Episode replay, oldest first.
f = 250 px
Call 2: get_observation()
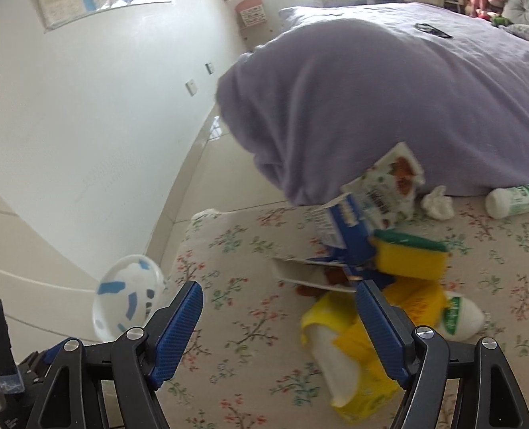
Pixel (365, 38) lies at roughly 22.1 cm from the camera.
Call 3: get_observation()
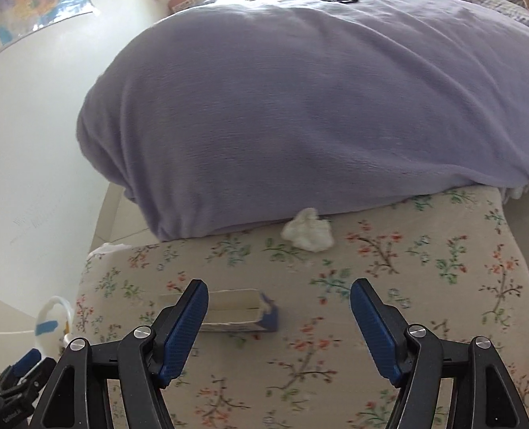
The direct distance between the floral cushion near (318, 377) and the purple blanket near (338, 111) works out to 21.9 cm.
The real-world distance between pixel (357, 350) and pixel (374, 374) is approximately 2.6 cm.
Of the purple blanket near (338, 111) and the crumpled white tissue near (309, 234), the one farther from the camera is the crumpled white tissue.
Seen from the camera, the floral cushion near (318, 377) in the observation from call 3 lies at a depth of 16.6 cm.
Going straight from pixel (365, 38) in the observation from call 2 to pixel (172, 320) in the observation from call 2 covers 32.6 cm.
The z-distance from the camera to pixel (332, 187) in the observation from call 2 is 30.4 cm.
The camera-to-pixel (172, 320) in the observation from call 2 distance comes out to 8.0 cm.
